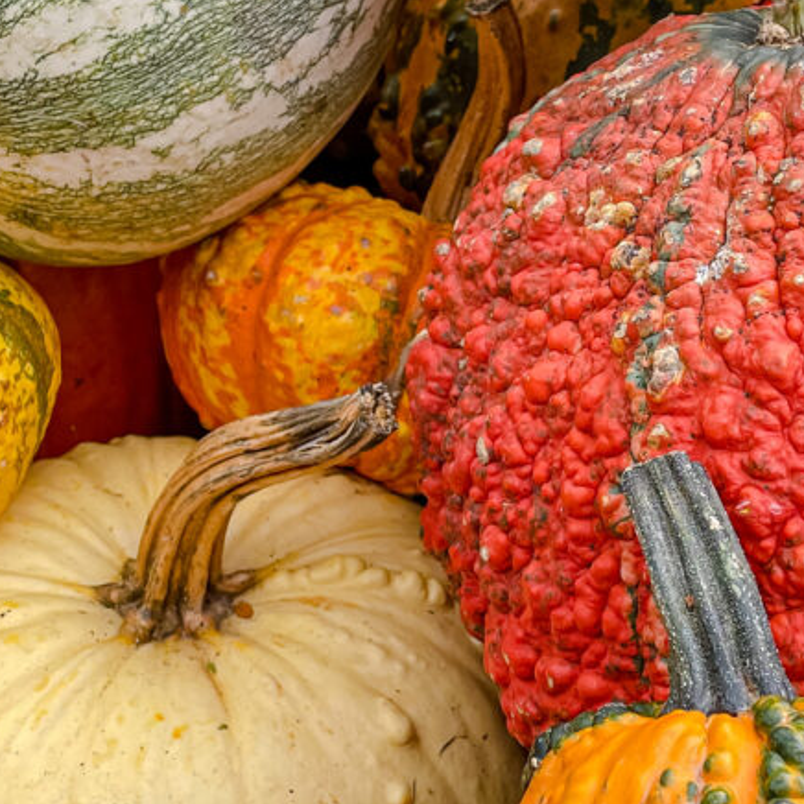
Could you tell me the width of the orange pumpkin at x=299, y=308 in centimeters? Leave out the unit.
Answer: 10.9
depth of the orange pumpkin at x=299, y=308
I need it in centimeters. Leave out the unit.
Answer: 91.5
